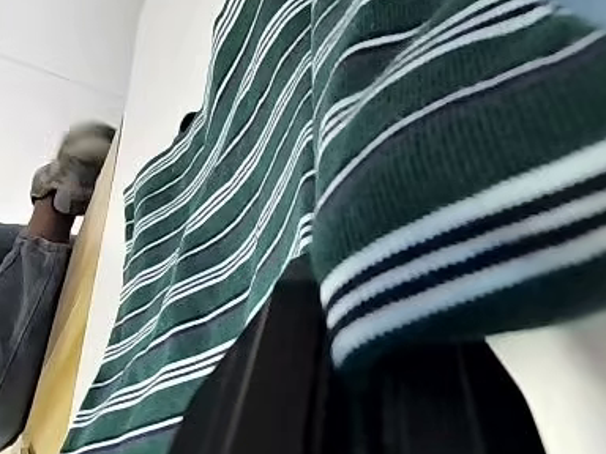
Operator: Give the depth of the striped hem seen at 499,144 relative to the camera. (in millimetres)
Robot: 75 mm
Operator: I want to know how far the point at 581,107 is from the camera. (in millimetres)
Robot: 73 mm
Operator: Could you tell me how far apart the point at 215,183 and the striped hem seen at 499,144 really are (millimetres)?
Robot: 211 mm
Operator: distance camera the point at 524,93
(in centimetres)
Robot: 7.7 cm
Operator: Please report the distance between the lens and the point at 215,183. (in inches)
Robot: 10.6 in
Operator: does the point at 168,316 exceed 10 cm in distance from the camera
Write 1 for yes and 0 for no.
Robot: 1
